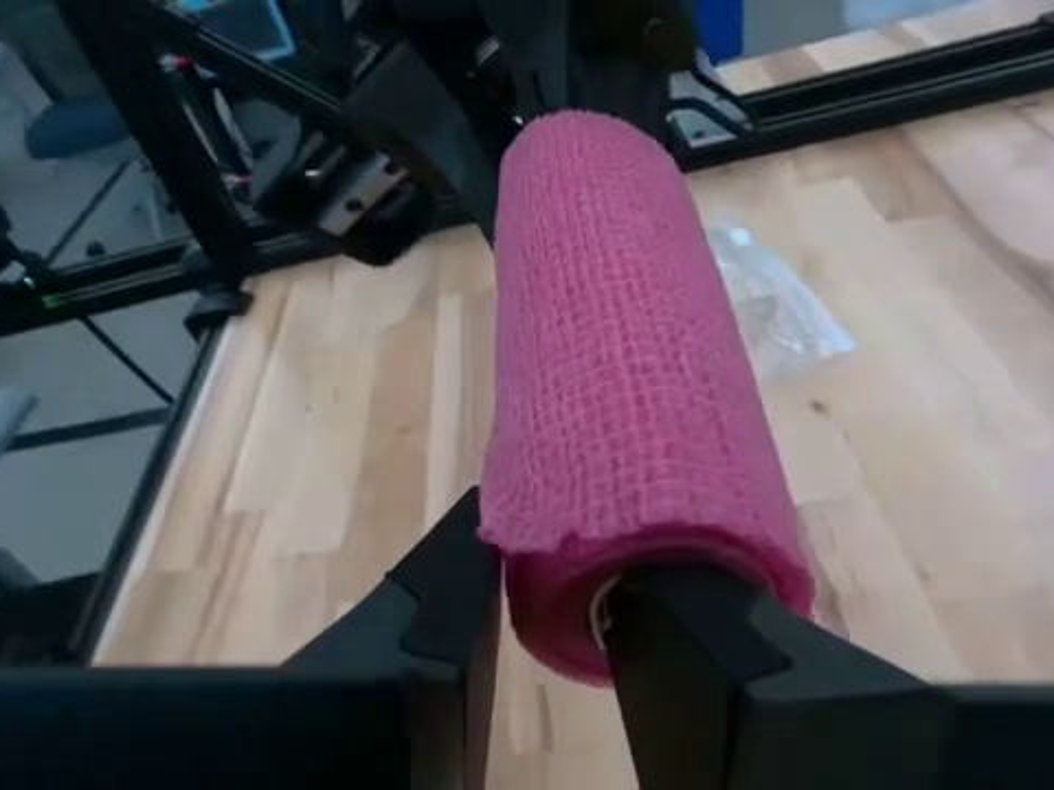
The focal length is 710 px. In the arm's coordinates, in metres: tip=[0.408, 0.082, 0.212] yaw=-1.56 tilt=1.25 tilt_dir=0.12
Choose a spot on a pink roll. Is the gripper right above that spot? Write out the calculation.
Pink roll: at (635, 472)
Where the gripper would land: (553, 516)
Offset right in the picture ≈ 0.014 m
Offset up in the picture ≈ -0.014 m (measured parallel to the ground, though from here the point appears above the landing spot)
Picture right, in the arm's axes = (cos(yaw), sin(yaw)) = (cos(-1.56), sin(-1.56)) = (0.011, -1.000)
Picture up, in the arm's axes = (-sin(yaw), cos(yaw)) = (1.000, 0.011)
Move = offset right × picture right + offset up × picture up = 0.014 × (0.011, -1.000) + (-0.014) × (1.000, 0.011) = (-0.014, -0.014) m
Goal = tip + move = (0.408, 0.082) + (-0.014, -0.014) = (0.394, 0.068) m
Distance to move = √((-0.014)² + (-0.014)²) = 0.01980 m
Lined up (within 0.02 m)? 0.01980 < 0.02, so yes
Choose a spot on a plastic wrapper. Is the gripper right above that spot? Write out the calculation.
Plastic wrapper: at (795, 336)
Where the gripper would land: (553, 516)
Offset right in the picture ≈ 0.115 m
Offset up in the picture ≈ 0.262 m
Picture right, in the arm's axes = (cos(yaw), sin(yaw)) = (cos(-1.56), sin(-1.56)) = (0.011, -1.000)
Picture up, in the arm's axes = (-sin(yaw), cos(yaw)) = (1.000, 0.011)
Move = offset right × picture right + offset up × picture up = 0.115 × (0.011, -1.000) + 0.262 × (1.000, 0.011) = (0.263, -0.112) m
Goal = tip + move = (0.408, 0.082) + (0.263, -0.112) = (0.671, -0.030) m
Distance to move = √(0.263² + (-0.112)²) = 0.286 m
Lined up (within 0.02 m)? 0.286 ≥ 0.02, so no
